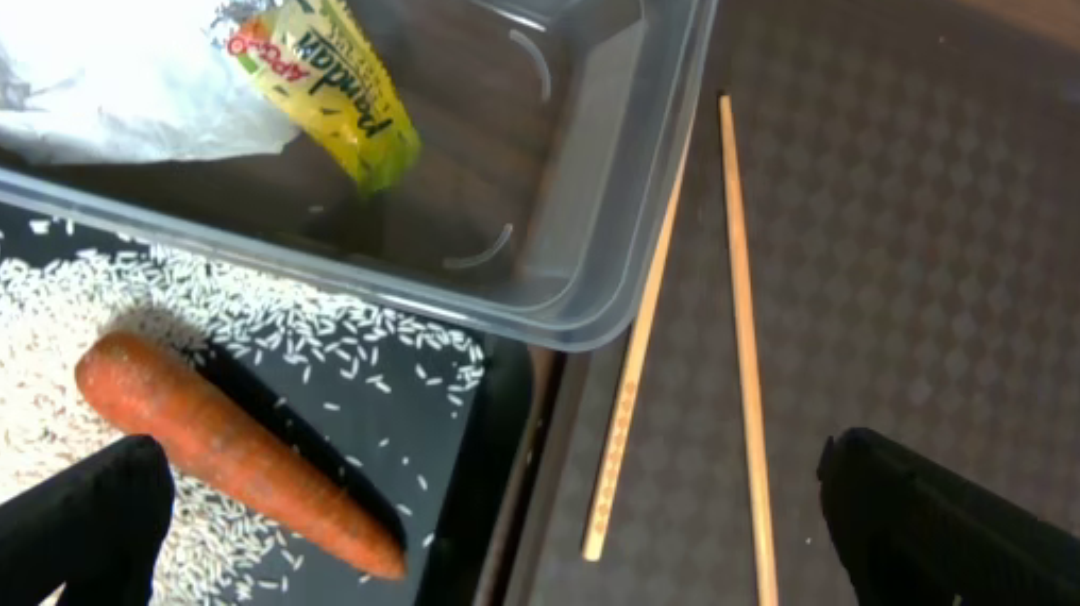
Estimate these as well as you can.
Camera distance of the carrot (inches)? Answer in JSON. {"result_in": 8.7}
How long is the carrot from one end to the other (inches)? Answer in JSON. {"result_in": 5.2}
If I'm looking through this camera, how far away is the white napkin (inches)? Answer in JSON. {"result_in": 9.2}
